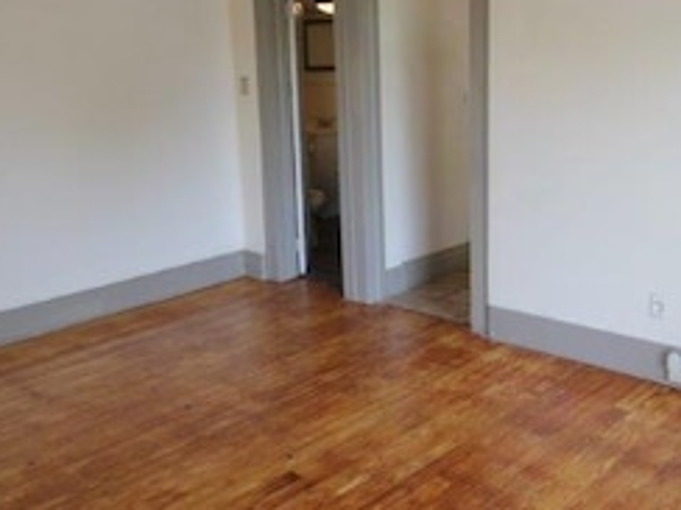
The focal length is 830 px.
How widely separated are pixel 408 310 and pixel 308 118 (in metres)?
2.54

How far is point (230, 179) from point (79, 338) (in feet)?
5.31

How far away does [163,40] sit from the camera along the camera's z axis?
5448 mm

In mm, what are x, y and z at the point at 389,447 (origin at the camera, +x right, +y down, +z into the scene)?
(213, 802, 3473)

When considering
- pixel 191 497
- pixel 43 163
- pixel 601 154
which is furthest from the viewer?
pixel 43 163

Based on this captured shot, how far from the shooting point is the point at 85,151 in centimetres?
517

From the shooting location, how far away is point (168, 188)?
5657 mm

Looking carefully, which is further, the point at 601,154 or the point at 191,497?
the point at 601,154

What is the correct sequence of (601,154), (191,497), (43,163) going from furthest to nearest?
(43,163) > (601,154) > (191,497)

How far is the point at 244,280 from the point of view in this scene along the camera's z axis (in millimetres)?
6078

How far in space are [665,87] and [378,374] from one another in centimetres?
196

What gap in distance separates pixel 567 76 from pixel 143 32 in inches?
110

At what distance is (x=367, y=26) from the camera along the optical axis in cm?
498

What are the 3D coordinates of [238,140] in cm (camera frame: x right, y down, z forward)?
(-71, -82, 595)

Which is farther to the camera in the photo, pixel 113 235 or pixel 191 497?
pixel 113 235

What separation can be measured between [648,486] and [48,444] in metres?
2.50

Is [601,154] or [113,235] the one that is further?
[113,235]

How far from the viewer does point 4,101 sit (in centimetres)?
478

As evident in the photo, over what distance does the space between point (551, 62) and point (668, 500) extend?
2137mm

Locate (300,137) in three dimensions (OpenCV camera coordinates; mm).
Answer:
(-268, -821, 5766)

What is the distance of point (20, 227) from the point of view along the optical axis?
495cm

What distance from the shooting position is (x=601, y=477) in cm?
314

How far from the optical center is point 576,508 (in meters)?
2.94
